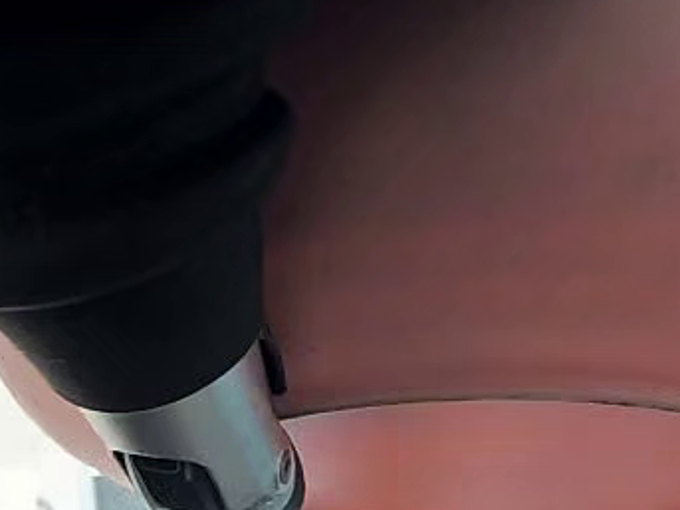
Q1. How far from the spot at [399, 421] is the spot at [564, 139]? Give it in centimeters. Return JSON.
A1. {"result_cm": 16.9}

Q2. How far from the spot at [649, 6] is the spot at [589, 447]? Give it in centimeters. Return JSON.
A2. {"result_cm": 17.1}

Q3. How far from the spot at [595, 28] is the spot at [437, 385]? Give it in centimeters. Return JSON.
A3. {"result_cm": 4.9}

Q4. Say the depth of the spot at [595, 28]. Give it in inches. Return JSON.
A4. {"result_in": 3.1}

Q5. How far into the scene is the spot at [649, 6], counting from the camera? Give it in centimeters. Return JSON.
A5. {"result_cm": 7.8}

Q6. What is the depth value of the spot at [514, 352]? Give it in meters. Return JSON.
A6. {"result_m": 0.077}

